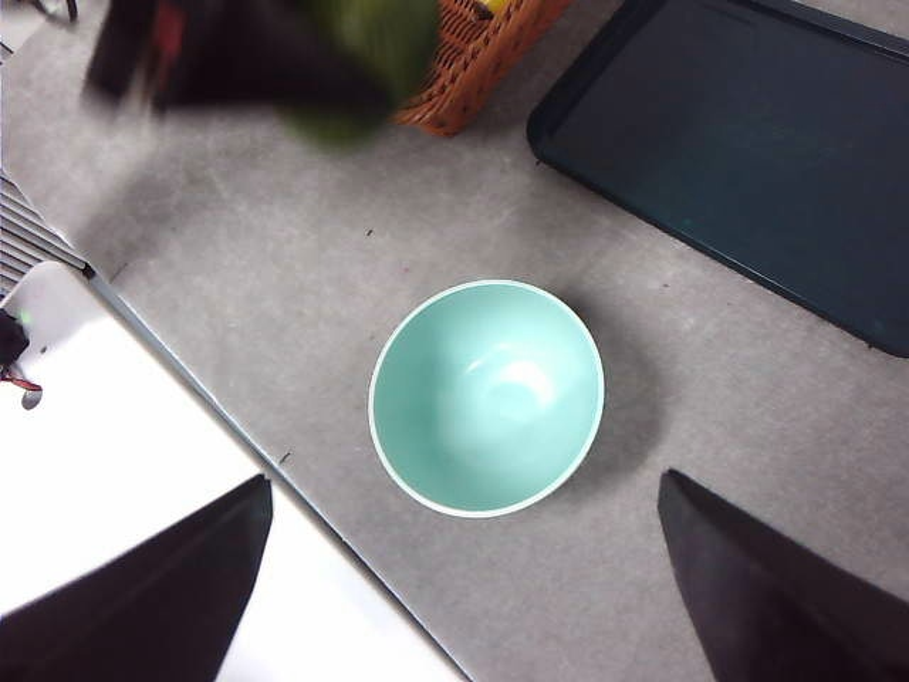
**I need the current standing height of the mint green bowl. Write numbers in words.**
two inches

